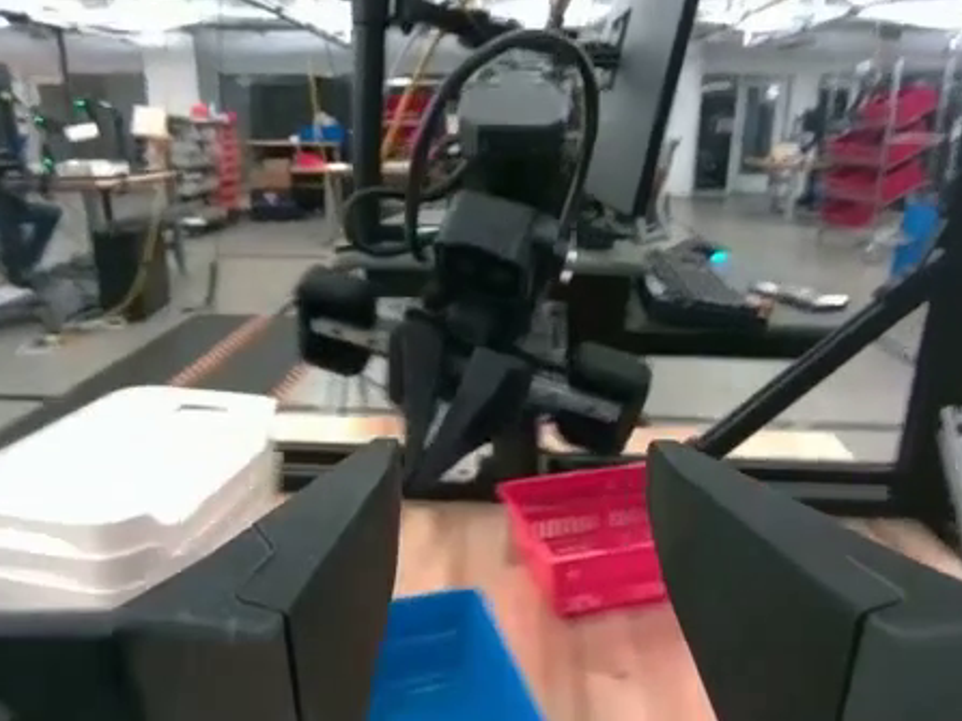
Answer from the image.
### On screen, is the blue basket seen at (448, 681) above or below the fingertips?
below

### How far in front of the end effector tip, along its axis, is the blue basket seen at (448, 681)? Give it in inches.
8.4 inches

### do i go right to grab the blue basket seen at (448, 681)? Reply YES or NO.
NO

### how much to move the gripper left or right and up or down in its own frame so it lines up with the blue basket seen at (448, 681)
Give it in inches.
left 0.7 inches, down 10.3 inches

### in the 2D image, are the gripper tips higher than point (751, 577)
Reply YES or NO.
YES

